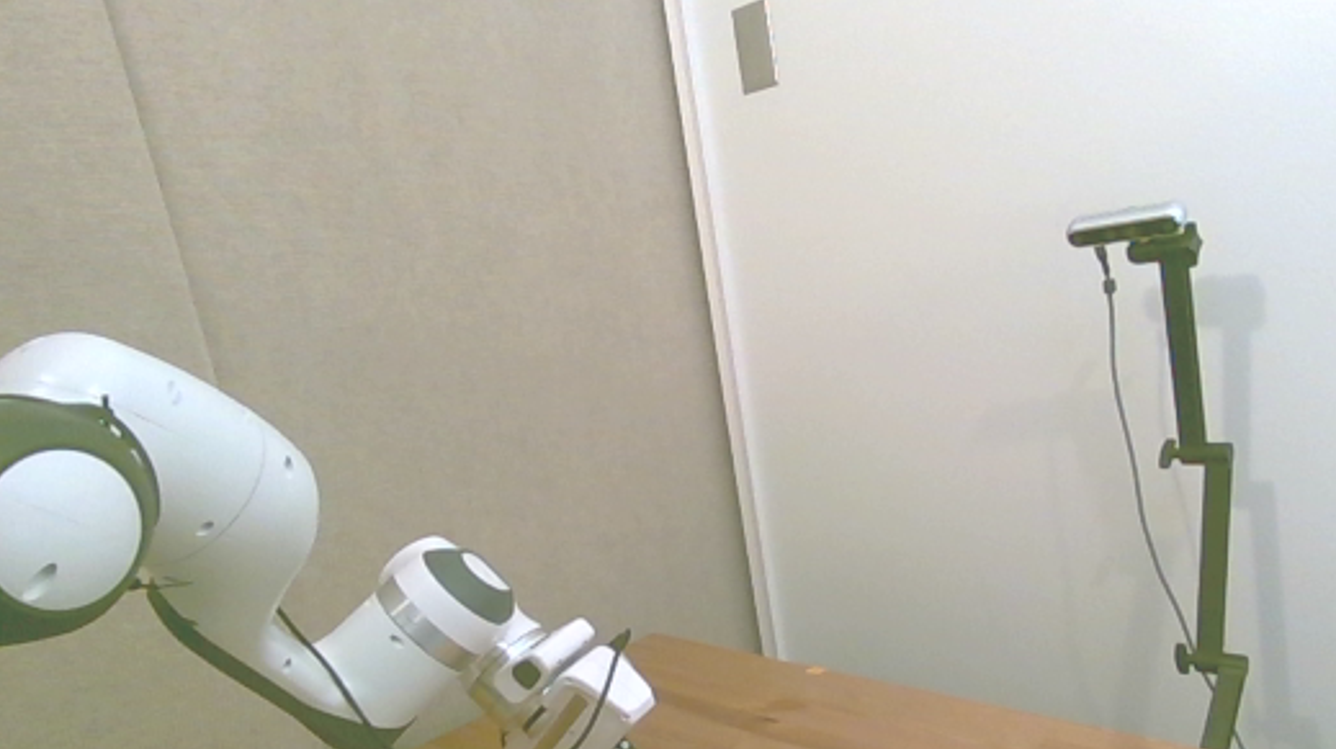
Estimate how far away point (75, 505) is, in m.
0.44
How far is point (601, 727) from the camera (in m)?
0.86
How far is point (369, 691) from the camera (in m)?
0.78
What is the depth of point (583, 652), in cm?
86.2
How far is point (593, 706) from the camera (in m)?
0.85
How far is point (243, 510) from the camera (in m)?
0.59
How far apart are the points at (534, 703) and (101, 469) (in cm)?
47.0
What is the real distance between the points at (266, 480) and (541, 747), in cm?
40.1
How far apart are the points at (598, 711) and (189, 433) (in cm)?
39.5
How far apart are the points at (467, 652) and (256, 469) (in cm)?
26.0
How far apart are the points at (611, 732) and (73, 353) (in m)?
0.47
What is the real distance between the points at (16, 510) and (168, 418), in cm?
14.3
